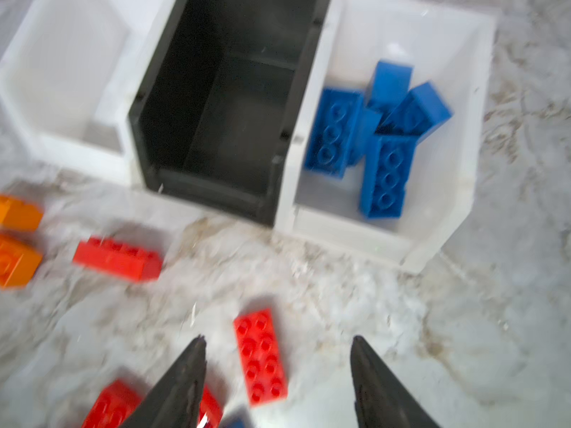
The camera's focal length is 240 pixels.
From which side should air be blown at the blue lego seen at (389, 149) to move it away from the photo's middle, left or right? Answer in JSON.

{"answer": "left"}

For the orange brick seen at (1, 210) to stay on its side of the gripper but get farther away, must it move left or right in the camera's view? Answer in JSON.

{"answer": "left"}

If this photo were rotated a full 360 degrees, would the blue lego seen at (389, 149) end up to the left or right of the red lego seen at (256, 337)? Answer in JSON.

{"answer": "right"}

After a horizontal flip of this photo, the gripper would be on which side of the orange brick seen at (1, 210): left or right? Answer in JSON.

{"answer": "left"}

